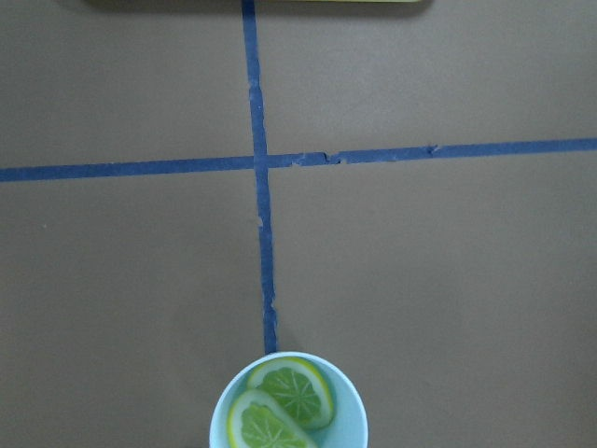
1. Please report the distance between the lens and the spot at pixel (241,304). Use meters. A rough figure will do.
0.30 metres
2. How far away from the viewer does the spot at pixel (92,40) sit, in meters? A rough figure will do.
0.32 metres
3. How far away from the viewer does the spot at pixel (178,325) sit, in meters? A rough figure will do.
0.29 metres
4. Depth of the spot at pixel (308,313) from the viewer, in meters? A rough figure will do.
0.30 metres
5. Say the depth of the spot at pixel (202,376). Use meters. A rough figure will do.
0.29 metres
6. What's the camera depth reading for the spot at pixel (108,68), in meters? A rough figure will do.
0.32 metres
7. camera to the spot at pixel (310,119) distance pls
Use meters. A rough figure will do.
0.32 metres
